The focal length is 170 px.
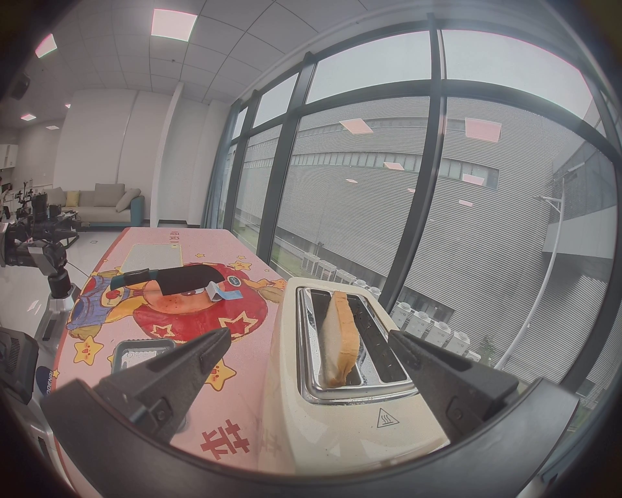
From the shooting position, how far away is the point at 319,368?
0.102 m

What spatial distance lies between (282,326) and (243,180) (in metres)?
3.004

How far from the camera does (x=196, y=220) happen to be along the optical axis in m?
3.335

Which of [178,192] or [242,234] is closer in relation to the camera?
[242,234]

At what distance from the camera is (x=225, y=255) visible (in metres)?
0.633

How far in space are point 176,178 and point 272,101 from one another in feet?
8.198

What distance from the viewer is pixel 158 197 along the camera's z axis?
272.1 cm

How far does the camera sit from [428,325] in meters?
0.815

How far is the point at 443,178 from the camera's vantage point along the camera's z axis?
74.2cm

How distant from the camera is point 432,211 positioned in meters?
0.806

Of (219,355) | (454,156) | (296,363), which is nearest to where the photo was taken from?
(219,355)

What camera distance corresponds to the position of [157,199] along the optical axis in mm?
2723

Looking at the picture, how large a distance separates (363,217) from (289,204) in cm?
89.2

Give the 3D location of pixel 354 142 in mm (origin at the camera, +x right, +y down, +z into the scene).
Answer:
(349, -838, 1171)

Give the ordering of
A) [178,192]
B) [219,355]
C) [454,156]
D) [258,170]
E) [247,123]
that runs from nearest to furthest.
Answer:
[219,355]
[454,156]
[258,170]
[247,123]
[178,192]

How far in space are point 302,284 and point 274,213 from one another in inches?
70.52

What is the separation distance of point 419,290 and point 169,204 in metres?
4.367

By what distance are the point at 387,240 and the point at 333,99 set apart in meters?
1.365

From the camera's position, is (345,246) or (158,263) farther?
(345,246)

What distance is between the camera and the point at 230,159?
3030 mm

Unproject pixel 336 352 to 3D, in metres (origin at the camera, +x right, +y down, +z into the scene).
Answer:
(0.017, 0.068, 0.099)

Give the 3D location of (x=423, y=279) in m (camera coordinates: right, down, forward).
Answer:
(0.650, 0.175, 0.849)

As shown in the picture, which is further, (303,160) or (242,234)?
(242,234)
